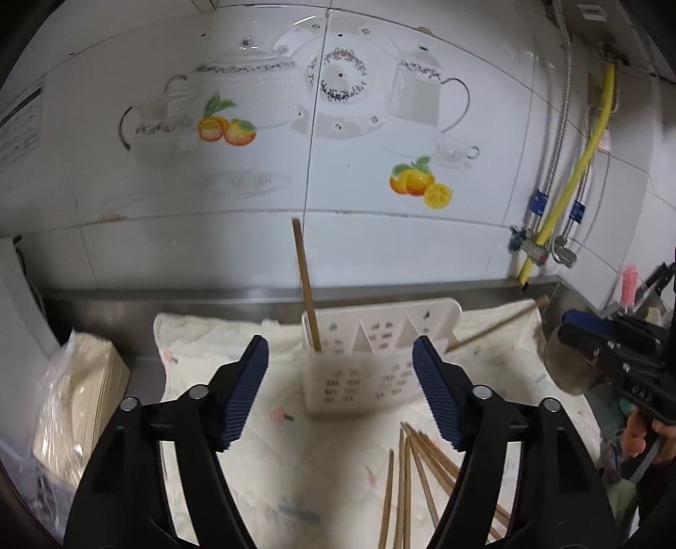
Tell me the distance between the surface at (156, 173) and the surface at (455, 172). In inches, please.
14.8 inches.
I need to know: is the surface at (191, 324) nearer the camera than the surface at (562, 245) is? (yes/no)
Yes.
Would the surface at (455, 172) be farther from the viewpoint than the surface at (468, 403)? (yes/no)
Yes.
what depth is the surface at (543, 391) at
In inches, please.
13.3 inches.
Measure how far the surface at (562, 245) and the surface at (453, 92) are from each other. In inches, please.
15.3 inches.
